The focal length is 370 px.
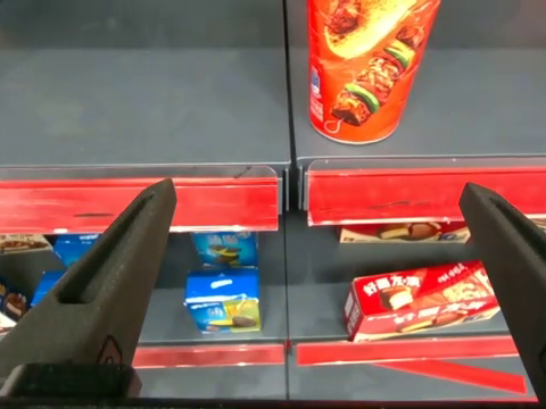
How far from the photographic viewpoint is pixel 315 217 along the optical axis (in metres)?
0.255

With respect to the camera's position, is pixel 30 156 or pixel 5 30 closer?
pixel 30 156

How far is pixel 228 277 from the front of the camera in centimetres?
47.7

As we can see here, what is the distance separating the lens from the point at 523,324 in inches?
3.47

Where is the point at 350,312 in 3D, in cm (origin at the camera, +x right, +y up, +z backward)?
(10.6, -14.7, -49.9)

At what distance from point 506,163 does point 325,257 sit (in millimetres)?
369

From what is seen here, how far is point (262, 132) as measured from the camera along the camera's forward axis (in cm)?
26.0

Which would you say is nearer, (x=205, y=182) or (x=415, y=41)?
(x=415, y=41)

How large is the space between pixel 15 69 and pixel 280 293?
408mm

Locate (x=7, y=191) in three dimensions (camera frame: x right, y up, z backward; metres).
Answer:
(-0.175, 0.009, -0.254)

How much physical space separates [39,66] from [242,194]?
8.61 inches

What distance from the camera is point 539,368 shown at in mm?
82

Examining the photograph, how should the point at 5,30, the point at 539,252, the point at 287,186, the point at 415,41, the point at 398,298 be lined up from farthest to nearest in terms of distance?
the point at 398,298 → the point at 5,30 → the point at 287,186 → the point at 415,41 → the point at 539,252

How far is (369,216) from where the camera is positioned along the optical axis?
255mm

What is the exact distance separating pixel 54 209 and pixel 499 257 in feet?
0.881

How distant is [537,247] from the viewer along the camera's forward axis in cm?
8.9

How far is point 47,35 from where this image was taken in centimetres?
34.7
